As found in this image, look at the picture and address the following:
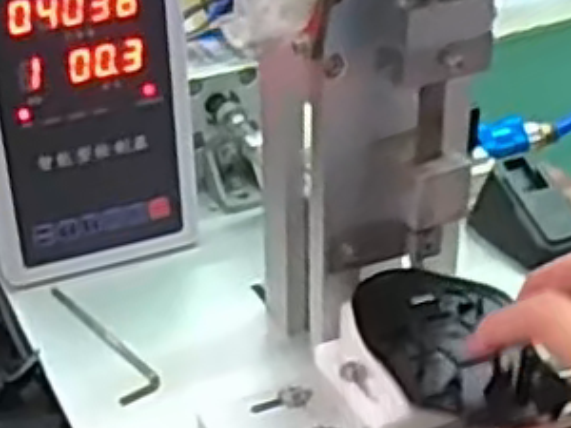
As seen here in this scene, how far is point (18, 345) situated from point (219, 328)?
0.331 ft

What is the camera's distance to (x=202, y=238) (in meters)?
0.635

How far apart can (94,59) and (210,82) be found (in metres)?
0.119

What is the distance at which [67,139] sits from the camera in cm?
57.6

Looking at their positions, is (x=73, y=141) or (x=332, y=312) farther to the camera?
(x=73, y=141)

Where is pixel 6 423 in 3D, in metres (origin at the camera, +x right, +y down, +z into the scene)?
(-0.124, 0.093, 0.498)

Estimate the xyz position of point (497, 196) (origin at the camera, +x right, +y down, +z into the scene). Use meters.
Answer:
(0.113, -0.009, 0.622)

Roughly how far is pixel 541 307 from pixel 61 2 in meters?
0.277

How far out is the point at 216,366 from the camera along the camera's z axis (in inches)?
21.05

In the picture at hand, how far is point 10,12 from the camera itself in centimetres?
53.8

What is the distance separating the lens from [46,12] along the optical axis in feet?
1.792

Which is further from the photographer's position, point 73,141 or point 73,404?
point 73,141

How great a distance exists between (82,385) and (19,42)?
0.541 ft

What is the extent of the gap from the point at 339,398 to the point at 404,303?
1.96 inches

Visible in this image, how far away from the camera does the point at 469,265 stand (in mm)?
618

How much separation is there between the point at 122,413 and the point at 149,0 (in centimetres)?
20.1

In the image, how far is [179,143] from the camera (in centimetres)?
60.6

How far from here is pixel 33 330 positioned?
56.5 cm

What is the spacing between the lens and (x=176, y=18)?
573mm

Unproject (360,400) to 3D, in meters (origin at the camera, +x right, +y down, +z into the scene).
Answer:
(0.032, 0.080, 0.486)
